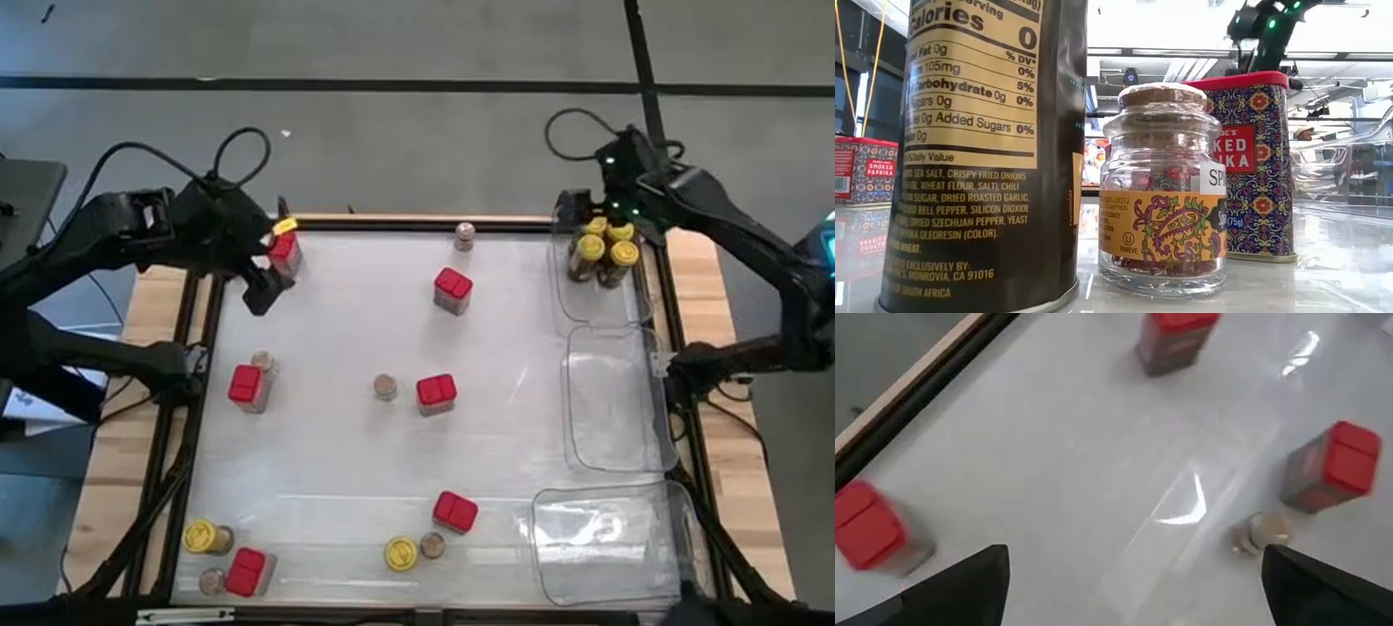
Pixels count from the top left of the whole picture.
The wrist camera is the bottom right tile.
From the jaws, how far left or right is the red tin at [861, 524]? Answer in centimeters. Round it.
20 cm to the left.

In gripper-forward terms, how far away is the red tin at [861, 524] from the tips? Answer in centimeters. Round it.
18 cm.

